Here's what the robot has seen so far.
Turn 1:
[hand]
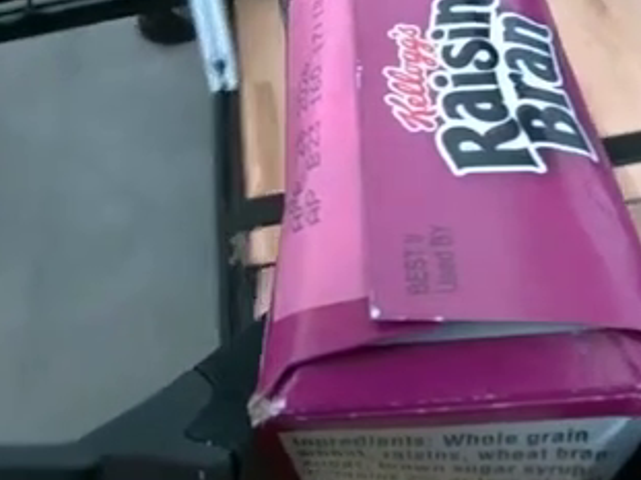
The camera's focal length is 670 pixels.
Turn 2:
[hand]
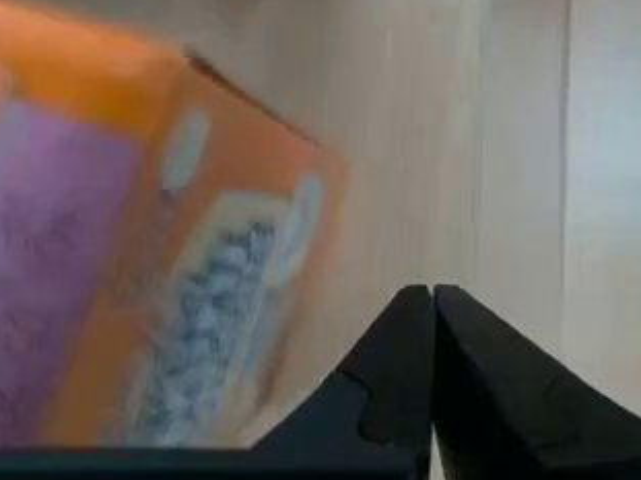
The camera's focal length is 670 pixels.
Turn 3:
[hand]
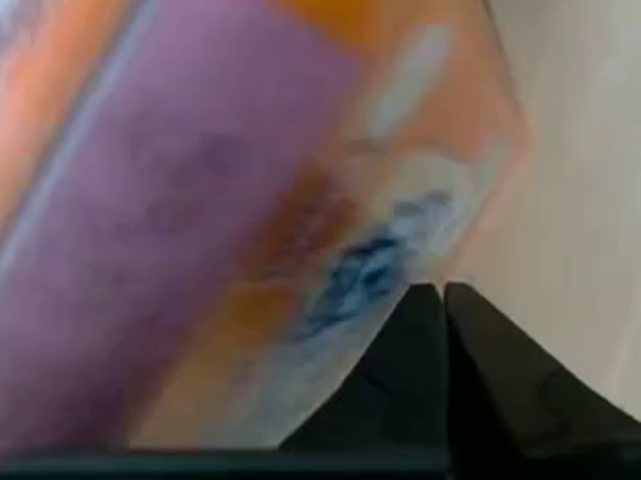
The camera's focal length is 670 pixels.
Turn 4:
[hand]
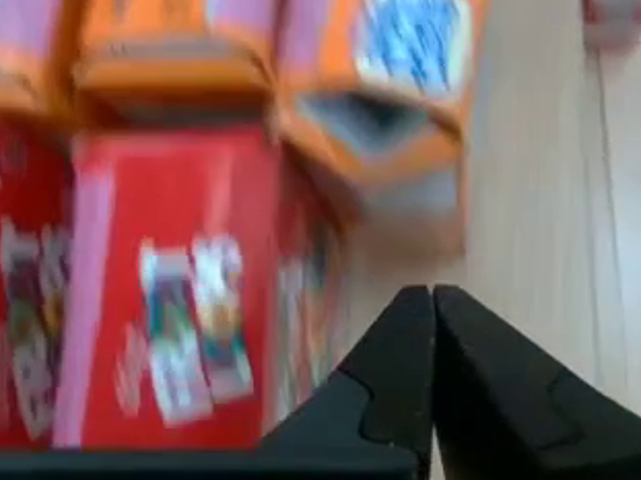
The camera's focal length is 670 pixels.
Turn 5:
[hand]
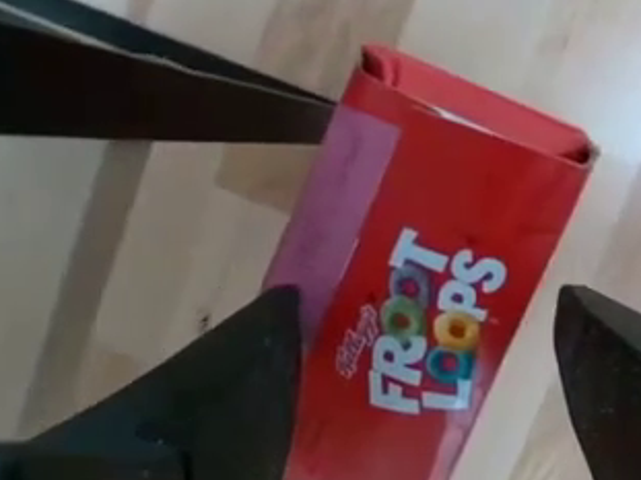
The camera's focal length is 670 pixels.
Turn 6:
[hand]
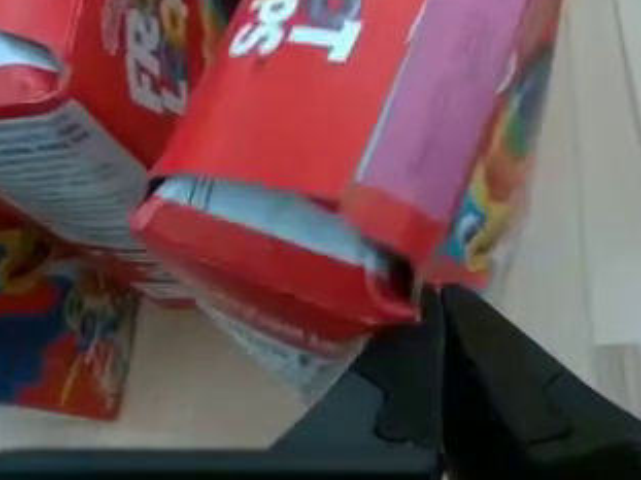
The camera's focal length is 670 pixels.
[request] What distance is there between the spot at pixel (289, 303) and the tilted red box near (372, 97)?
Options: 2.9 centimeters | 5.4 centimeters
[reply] 2.9 centimeters
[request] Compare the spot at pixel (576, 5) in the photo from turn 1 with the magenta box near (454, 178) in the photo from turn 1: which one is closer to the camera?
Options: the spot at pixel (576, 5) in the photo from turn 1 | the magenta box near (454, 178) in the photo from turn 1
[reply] the magenta box near (454, 178) in the photo from turn 1
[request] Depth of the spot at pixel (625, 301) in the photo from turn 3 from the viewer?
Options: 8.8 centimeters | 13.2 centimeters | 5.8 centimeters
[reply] 13.2 centimeters
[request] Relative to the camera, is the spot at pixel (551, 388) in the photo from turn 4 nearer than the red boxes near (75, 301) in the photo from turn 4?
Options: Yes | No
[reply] Yes
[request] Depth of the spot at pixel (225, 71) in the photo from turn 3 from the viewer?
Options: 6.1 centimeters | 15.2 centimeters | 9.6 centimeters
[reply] 6.1 centimeters
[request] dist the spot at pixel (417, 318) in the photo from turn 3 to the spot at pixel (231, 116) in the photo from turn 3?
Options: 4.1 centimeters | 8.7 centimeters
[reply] 4.1 centimeters
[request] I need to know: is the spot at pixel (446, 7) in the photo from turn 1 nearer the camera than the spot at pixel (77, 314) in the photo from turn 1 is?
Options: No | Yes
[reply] Yes
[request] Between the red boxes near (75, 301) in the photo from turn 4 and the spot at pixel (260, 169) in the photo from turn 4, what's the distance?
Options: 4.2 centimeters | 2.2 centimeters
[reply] 4.2 centimeters
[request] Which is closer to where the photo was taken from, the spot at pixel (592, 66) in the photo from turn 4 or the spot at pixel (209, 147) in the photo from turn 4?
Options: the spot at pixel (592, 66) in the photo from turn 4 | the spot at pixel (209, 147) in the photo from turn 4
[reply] the spot at pixel (209, 147) in the photo from turn 4
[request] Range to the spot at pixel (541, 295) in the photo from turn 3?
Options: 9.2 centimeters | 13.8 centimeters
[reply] 13.8 centimeters
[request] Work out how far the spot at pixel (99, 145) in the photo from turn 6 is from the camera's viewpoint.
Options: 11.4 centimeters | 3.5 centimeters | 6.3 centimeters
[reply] 11.4 centimeters
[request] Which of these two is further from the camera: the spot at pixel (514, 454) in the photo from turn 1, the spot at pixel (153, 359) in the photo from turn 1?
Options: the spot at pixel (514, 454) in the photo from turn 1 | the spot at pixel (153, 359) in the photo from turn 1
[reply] the spot at pixel (153, 359) in the photo from turn 1
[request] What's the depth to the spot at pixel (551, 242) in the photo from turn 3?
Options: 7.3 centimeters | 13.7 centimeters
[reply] 13.7 centimeters
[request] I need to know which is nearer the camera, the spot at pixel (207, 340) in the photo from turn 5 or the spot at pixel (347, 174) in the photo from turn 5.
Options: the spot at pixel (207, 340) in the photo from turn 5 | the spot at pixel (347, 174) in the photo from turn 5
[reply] the spot at pixel (207, 340) in the photo from turn 5
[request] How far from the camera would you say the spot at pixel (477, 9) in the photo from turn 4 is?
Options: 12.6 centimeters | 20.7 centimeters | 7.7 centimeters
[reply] 12.6 centimeters
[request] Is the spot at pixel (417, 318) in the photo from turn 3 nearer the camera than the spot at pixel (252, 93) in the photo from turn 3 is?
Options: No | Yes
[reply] No
